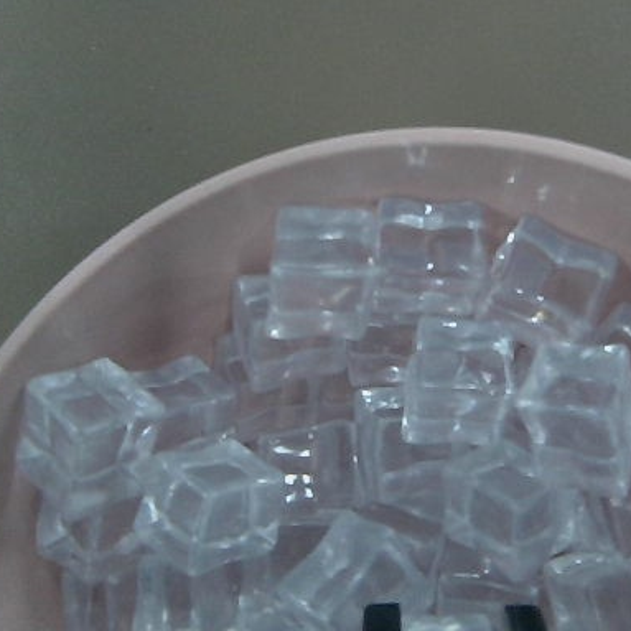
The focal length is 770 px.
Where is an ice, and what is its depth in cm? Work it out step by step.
Location: (575, 401)
Edges: (575, 487), (580, 347)
Size in the image = sqrt((580 - 575)^2 + (487 - 347)^2) = 140 px
True size ≈ 3.0 cm
Depth = focal length * true size / size in the image = 770 * 3.0 / 140 = 16.5 cm
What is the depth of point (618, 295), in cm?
19.2
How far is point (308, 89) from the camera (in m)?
0.261
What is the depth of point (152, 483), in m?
0.170
